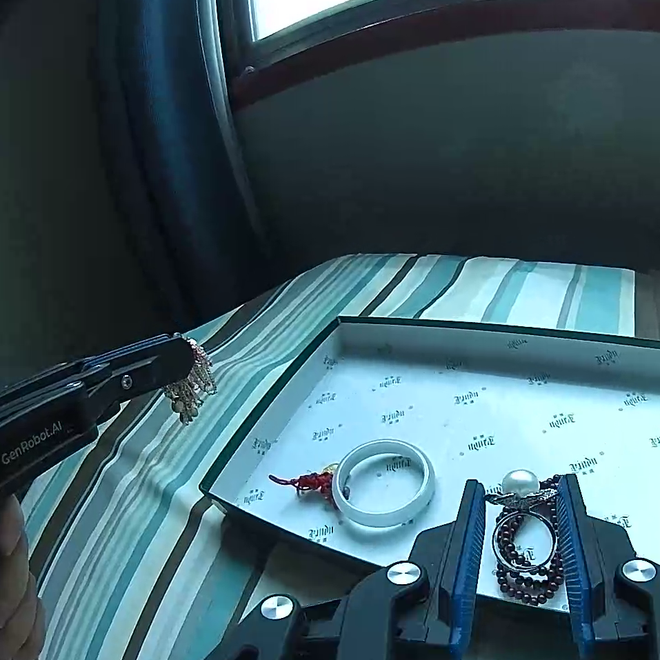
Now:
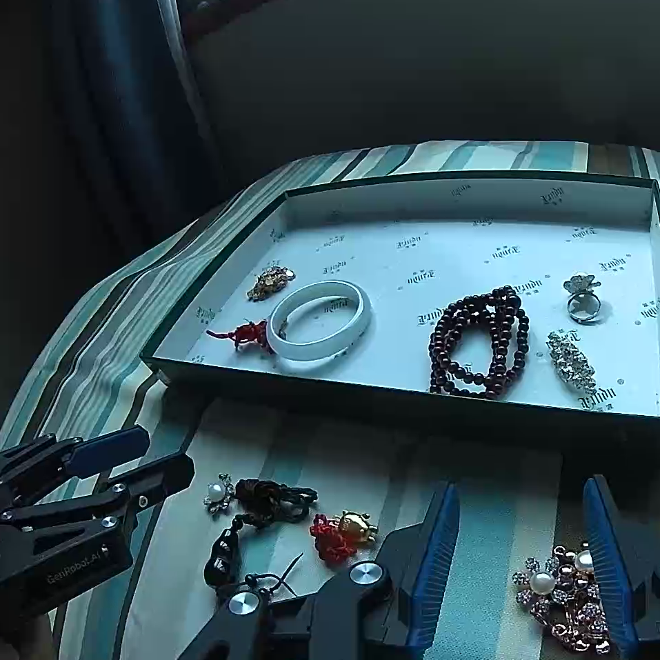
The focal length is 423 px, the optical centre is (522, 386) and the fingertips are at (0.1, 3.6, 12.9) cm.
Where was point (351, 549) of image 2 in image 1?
out of view
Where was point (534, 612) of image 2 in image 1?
out of view
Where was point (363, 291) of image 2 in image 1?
[427, 457]
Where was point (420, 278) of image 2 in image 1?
[480, 445]
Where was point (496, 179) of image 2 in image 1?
[552, 338]
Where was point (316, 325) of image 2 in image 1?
[379, 484]
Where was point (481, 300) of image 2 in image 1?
[543, 485]
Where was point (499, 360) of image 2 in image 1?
[558, 549]
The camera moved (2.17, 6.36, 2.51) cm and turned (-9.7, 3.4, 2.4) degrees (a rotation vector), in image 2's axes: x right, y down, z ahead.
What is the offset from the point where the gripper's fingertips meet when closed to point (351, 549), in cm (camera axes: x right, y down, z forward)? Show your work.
Match in image 1: out of view, so can't triangulate
Depth ~ 15.6 cm
Right of the camera ~ -7.1 cm
Down from the camera ~ 6.8 cm
Offset = (right, down, depth) - fingertips = (-7.1, 6.8, 15.6) - (0.1, 3.6, 12.9) = (-7.2, 3.2, 2.7) cm
Would the fingertips close on that exact spot? no
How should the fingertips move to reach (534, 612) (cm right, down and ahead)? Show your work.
Match in image 1: out of view, so can't triangulate
Depth ~ 13.7 cm
Right of the camera ~ 0.5 cm
Down from the camera ~ 8.1 cm
Offset = (right, down, depth) - fingertips = (0.5, 8.1, 13.7) - (0.1, 3.6, 12.9) = (0.4, 4.5, 0.8) cm
Would the fingertips close on that exact spot? no
